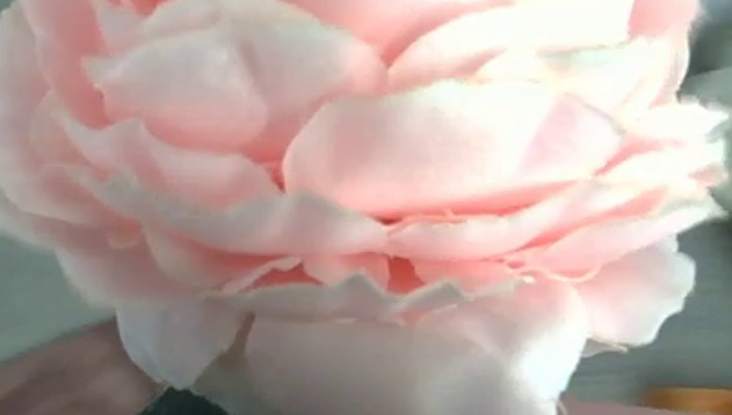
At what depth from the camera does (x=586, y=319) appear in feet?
0.290

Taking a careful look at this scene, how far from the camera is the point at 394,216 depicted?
0.077m

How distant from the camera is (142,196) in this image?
0.078m

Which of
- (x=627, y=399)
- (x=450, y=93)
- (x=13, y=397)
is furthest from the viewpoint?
(x=627, y=399)

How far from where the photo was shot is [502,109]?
7.4cm

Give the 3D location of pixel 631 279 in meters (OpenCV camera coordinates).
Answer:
(0.031, 0.008, 0.093)

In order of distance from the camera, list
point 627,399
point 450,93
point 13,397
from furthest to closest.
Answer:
point 627,399 > point 13,397 > point 450,93

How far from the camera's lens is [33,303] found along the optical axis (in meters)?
0.468

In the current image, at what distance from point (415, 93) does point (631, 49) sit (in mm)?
27

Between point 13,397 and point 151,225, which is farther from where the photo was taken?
point 13,397

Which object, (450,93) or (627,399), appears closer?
(450,93)

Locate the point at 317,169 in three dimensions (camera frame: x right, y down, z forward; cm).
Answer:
(-0.5, -0.4, 7.4)

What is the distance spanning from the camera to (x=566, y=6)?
81mm

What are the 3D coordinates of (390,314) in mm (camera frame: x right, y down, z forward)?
(2, 11, 78)

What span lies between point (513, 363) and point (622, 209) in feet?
0.070

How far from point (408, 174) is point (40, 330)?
45.0cm

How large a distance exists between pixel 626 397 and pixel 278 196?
0.639m

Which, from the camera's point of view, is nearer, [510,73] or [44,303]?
[510,73]

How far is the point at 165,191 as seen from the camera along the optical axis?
0.077 metres

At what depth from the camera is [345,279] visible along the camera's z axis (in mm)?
77

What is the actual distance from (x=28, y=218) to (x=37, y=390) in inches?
16.35

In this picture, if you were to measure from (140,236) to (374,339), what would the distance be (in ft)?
0.089

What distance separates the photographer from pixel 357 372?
0.077 metres
